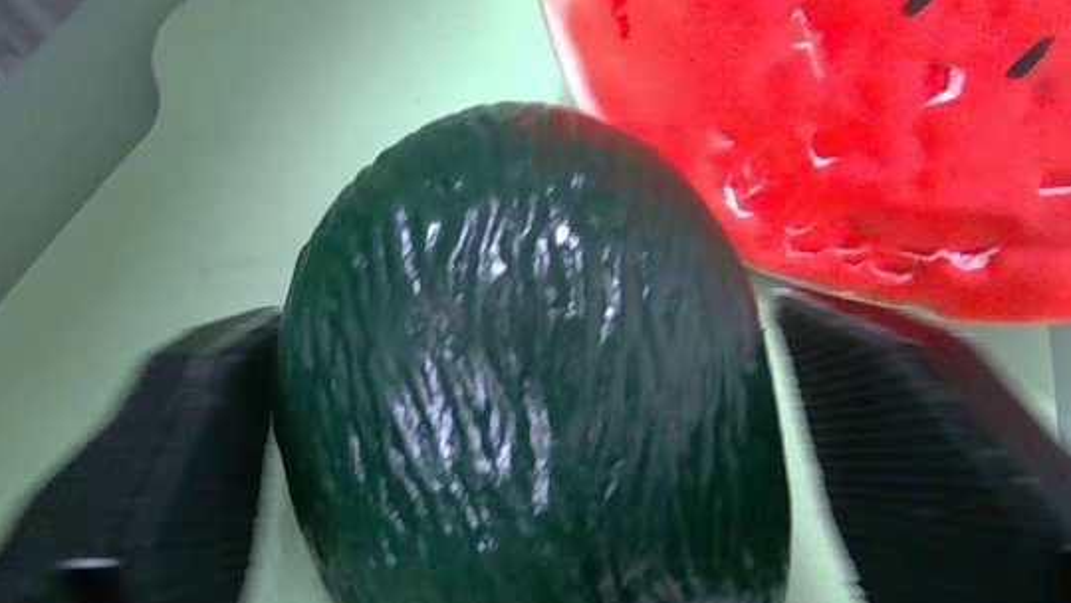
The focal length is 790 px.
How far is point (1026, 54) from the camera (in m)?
0.109
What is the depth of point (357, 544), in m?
0.073
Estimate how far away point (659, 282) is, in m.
0.075
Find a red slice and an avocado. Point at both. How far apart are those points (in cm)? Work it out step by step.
Red slice: at (835, 4), depth ≈ 10.9 cm
Avocado: at (528, 427), depth ≈ 6.9 cm
Gap across the image ≈ 7.0 cm
Depth gap = 10.9 - 6.9 = 4.0 cm
Straight-line distance = √(gap across the image² + depth gap²) = √(7.0² + 4.0²) = 8.1 cm
